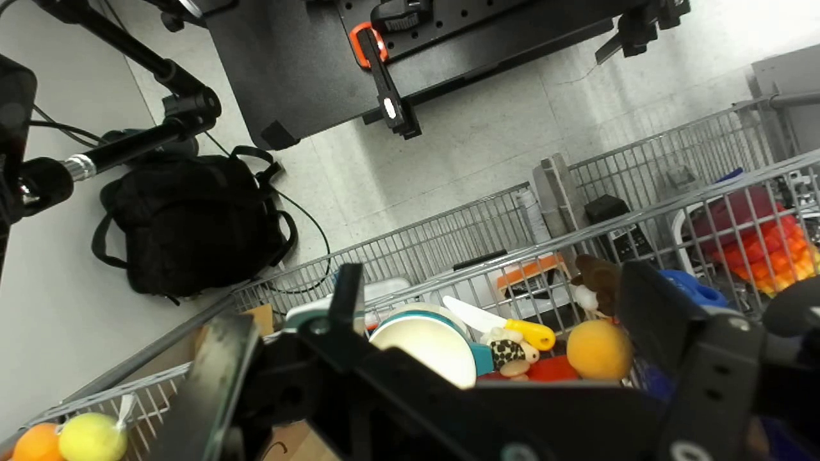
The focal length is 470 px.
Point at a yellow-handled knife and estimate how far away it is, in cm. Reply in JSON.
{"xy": [539, 335], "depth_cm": 51.9}
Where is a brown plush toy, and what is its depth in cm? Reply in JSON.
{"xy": [596, 283], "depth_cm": 48.8}
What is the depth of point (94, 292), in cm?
93.9
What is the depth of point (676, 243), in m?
0.909
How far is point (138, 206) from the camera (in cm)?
94.5
